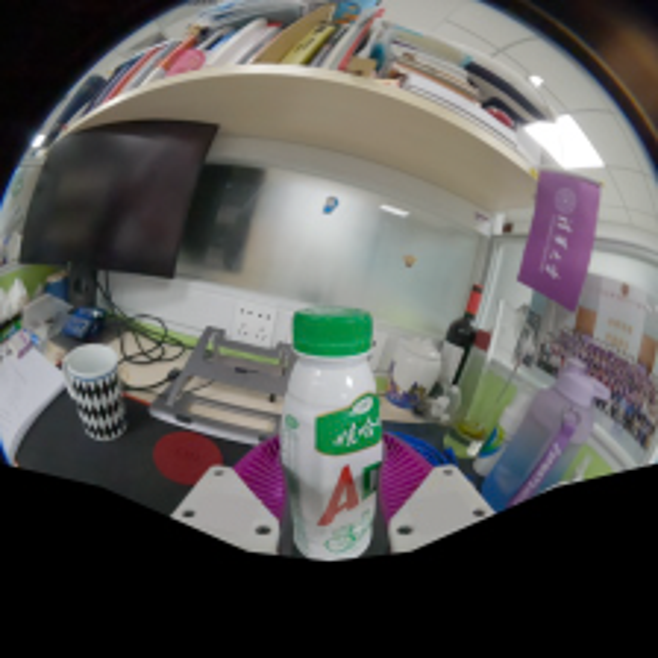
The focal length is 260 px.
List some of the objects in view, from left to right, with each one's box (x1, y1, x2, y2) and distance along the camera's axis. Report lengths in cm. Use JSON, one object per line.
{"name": "gray laptop stand", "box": [150, 326, 297, 444], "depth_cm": 37.2}
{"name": "red round coaster", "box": [153, 432, 223, 485], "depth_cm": 23.7}
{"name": "white power outlet", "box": [229, 303, 276, 347], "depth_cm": 49.3}
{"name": "white power outlet", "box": [367, 329, 388, 370], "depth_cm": 53.7}
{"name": "wine bottle", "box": [441, 285, 482, 385], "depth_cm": 48.5}

